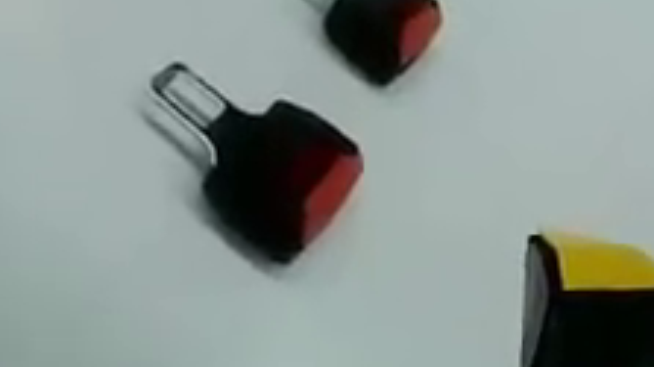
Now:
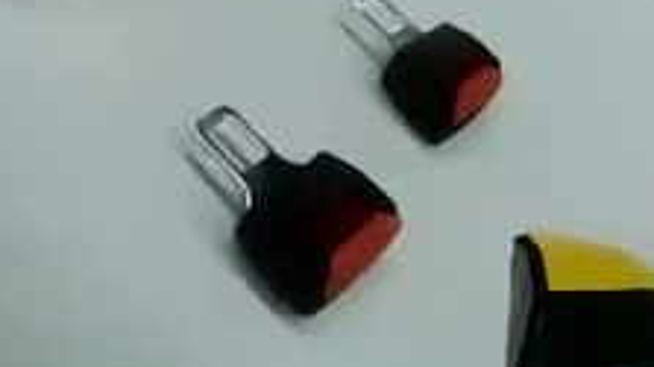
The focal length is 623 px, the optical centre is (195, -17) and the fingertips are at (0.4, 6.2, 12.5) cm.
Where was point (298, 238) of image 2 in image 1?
[266, 188]
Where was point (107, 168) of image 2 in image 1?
[65, 135]
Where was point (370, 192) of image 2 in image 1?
[333, 137]
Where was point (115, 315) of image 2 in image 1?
[94, 283]
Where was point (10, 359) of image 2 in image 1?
out of view
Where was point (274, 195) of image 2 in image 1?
[237, 147]
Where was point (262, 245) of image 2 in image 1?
[231, 197]
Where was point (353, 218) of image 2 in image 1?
[318, 164]
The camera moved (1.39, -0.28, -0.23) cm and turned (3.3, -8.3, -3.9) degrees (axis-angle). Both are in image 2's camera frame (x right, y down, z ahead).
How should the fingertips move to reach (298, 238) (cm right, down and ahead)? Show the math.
Same point in image 1: (266, 188)
Lens distortion: too large to triangulate
Depth ≈ 20.5 cm
Right of the camera ≈ 3.6 cm
Down from the camera ≈ 9.0 cm
From the fingertips = (right, down, depth) − fingertips = (3.6, 9.0, 20.5) − (0.4, 6.2, 12.5) = (3.2, 2.8, 8.0) cm
Between the fingers? no
